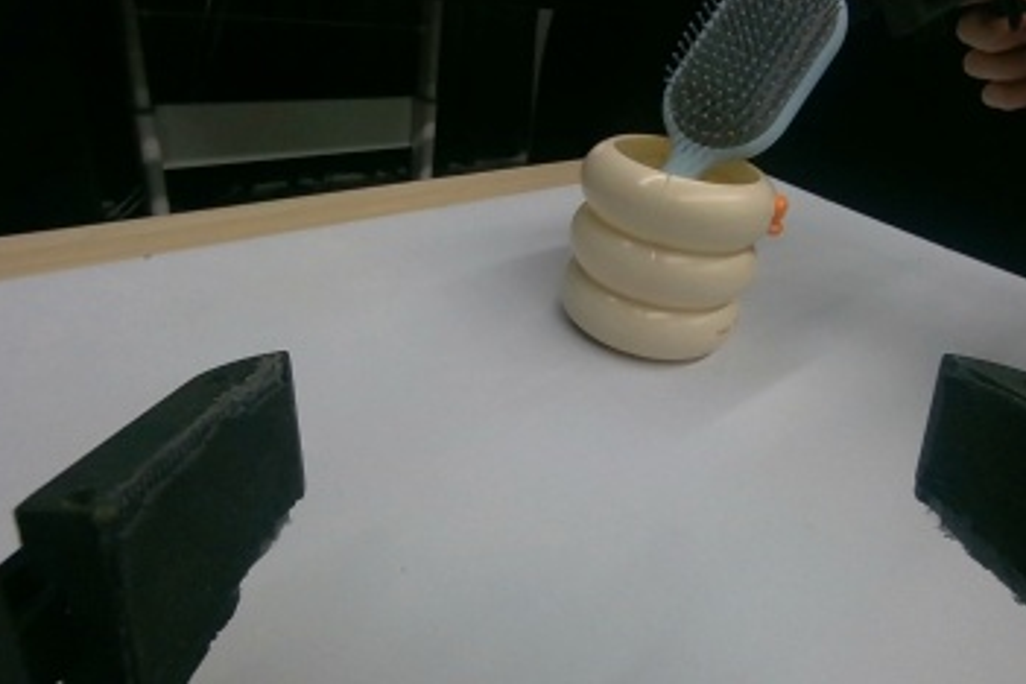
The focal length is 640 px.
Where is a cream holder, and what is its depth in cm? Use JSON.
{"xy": [667, 229], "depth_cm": 30.1}
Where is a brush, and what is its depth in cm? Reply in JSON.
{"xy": [761, 42], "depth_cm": 32.0}
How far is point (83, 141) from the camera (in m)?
1.188
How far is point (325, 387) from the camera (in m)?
0.285
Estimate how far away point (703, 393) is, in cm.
33.3
